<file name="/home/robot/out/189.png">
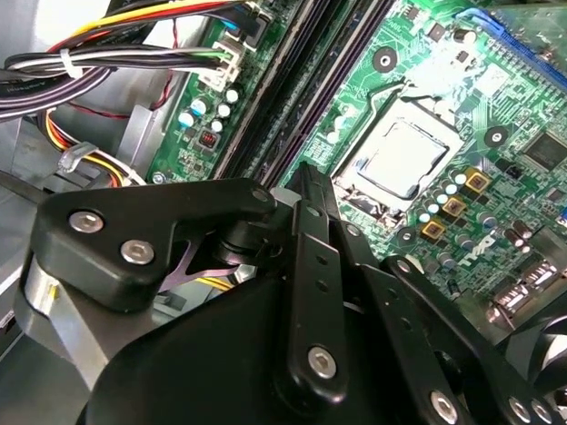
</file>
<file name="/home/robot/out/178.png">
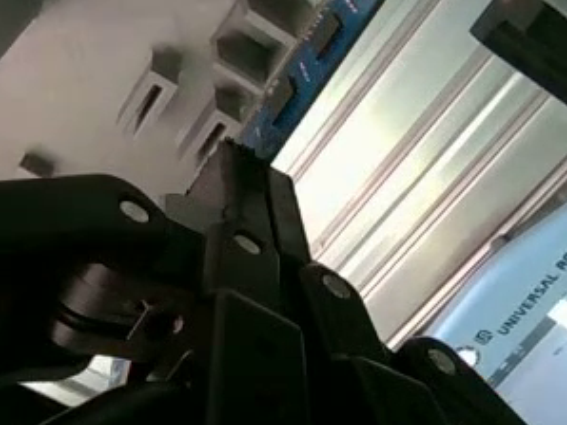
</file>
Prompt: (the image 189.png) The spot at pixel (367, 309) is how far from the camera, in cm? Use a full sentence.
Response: The spot at pixel (367, 309) appears at a camera distance of 9.0cm.

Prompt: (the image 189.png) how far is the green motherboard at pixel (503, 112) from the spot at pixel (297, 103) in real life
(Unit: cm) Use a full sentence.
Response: A string stretched from the spot at pixel (297, 103) to the green motherboard at pixel (503, 112) would measure 10.8cm.

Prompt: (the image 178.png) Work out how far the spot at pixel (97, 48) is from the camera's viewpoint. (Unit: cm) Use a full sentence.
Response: Seen from the camera, the spot at pixel (97, 48) lies at a depth of 36.3cm.

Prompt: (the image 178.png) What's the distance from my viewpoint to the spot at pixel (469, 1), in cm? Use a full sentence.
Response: In camera coordinates, the spot at pixel (469, 1) has a depth of 37.5cm.

